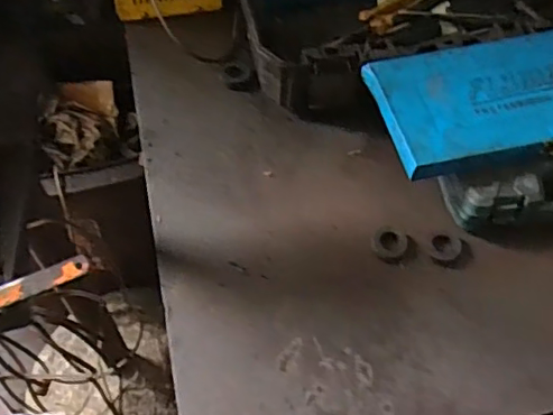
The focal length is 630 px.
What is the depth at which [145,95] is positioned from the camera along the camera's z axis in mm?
772

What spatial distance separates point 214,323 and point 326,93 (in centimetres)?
29.2

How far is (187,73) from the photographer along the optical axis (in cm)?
79.5

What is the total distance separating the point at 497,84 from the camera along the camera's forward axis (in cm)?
69.9

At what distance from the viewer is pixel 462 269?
0.665 metres

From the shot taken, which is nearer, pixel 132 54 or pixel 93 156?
pixel 132 54

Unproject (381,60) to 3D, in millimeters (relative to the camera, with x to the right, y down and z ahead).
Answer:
(120, -168, 708)

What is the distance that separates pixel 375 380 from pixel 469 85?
1.119 feet

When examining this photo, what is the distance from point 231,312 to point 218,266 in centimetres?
5.2

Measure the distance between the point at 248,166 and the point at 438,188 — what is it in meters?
0.220

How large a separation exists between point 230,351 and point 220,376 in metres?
0.039

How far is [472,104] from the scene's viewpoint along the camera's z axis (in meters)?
0.683

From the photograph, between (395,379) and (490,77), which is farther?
(490,77)

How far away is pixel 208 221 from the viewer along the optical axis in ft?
2.286

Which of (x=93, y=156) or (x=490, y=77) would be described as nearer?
(x=490, y=77)

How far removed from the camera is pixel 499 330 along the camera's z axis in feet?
2.068

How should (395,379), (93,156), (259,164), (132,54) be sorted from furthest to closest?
(93,156)
(132,54)
(259,164)
(395,379)

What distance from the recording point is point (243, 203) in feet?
2.351

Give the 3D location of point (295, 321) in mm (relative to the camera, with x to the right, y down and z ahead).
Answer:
(20, 119, 662)

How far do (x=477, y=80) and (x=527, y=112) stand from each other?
69mm

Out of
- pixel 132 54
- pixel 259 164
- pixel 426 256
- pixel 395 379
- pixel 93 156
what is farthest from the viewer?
pixel 93 156

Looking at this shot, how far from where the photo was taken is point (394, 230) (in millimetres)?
680

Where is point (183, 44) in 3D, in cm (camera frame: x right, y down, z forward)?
(-12.0, -21.2, 82.0)
